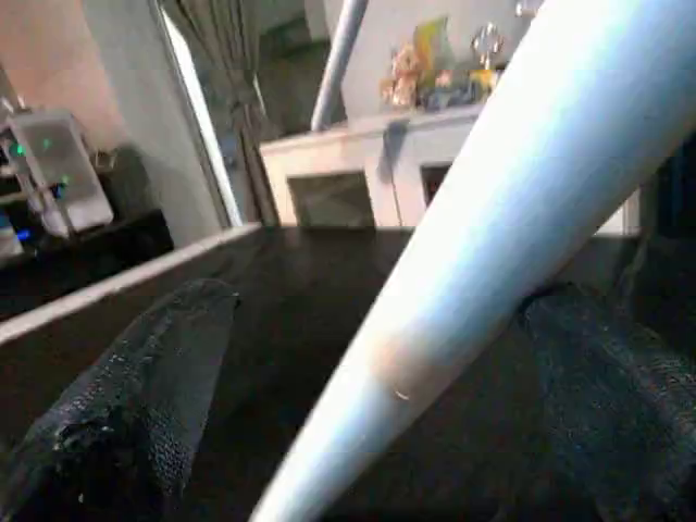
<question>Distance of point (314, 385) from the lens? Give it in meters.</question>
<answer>0.384 meters</answer>
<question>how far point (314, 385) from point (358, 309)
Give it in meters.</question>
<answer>0.147 meters</answer>
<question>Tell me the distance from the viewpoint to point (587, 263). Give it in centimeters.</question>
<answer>48.6 centimeters</answer>
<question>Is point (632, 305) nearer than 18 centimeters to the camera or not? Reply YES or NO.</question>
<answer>NO</answer>
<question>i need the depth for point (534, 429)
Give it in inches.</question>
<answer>11.0 inches</answer>
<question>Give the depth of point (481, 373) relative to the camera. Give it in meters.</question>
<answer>0.344 meters</answer>
